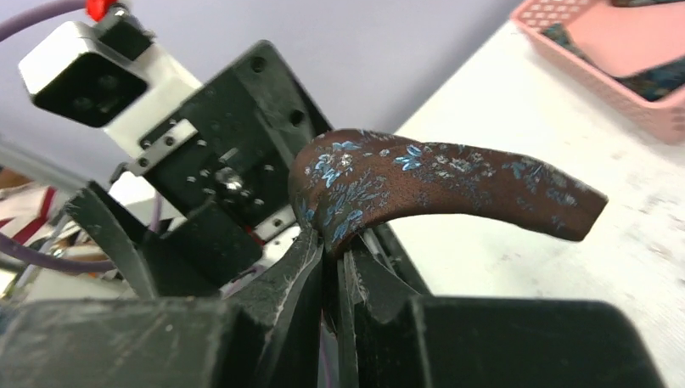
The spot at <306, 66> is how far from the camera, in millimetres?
Roughly 667 mm.

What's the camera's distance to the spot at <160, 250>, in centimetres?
That's 20 cm.

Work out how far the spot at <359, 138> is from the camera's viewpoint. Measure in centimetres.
Around 15 cm.

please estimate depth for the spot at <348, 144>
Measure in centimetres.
That's 15 cm.

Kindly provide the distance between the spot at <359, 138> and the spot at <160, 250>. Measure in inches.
About 5 in apart.

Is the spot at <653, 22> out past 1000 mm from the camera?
No.

